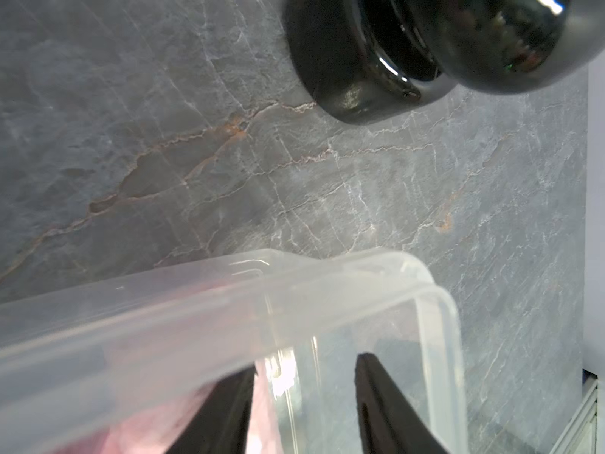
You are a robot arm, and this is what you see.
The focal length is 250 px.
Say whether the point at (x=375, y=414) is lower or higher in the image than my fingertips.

lower

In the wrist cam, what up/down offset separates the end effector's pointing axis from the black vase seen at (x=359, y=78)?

up 9.1cm

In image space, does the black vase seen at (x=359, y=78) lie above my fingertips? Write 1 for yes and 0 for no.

1

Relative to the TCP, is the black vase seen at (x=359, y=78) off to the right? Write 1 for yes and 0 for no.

1

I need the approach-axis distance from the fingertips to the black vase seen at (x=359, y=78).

about 6.7cm

